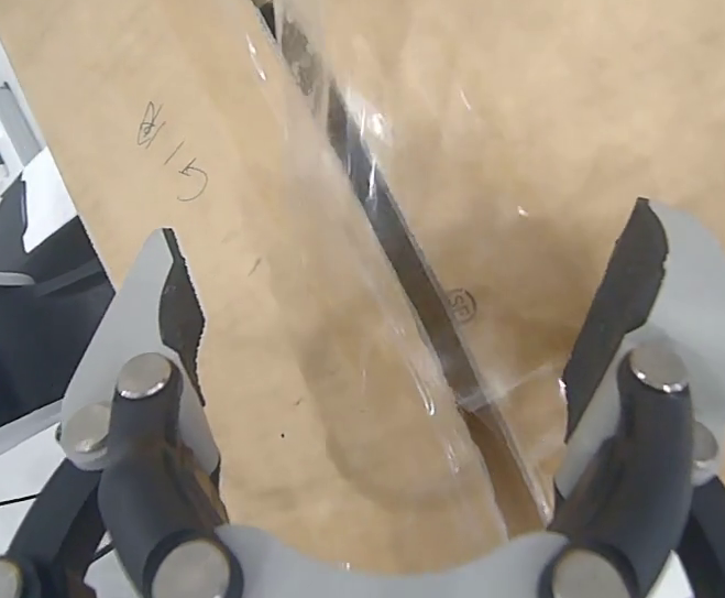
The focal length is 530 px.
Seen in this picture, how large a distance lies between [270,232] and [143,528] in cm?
10.4

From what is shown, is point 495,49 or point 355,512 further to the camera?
point 355,512

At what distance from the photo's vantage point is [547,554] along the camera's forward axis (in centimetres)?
6.4

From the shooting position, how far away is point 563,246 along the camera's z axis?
0.128 meters

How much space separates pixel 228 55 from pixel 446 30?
2.71 inches

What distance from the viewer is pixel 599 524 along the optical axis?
0.216ft

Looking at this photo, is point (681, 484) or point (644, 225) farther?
point (644, 225)

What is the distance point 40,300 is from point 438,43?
82.4cm

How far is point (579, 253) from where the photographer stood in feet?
0.418

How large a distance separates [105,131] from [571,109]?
15.8 centimetres

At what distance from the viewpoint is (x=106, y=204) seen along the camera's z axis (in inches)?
7.72

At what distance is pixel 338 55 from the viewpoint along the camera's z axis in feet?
0.462

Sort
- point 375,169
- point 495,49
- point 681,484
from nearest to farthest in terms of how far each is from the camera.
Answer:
point 681,484, point 495,49, point 375,169

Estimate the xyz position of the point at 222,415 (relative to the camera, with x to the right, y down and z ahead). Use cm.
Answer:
(-5.0, 4.0, 19.3)

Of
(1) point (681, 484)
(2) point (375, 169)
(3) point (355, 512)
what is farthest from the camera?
(3) point (355, 512)

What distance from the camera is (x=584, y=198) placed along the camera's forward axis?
123mm

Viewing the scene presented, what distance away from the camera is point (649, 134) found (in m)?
0.113

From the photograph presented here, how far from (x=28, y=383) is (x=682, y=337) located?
82.6 cm

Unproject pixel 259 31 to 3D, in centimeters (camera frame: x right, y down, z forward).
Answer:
(-3.2, -7.8, 14.8)

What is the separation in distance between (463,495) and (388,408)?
0.106 feet

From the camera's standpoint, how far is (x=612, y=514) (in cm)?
6.6

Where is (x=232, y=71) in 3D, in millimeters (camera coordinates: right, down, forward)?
(-41, -69, 156)

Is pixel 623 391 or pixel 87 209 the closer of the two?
pixel 623 391
